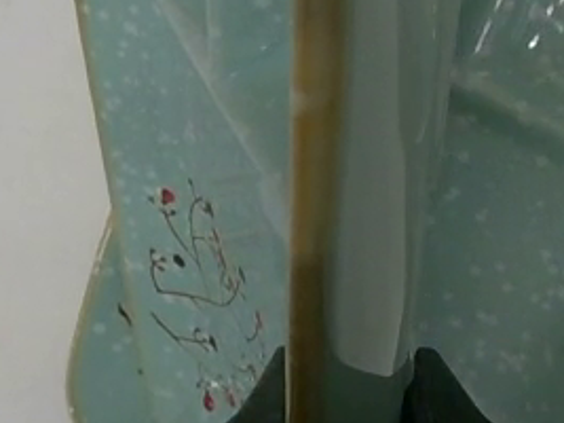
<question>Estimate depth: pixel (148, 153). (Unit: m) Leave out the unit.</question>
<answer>0.203</answer>
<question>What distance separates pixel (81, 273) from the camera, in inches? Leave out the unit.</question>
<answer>10.3</answer>
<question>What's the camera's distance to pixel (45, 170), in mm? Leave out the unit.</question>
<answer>258</answer>
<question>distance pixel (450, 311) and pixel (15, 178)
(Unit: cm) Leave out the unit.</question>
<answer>14.3</answer>
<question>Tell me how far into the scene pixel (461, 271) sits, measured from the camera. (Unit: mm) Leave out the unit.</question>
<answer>190</answer>
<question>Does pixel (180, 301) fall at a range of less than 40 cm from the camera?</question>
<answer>Yes</answer>
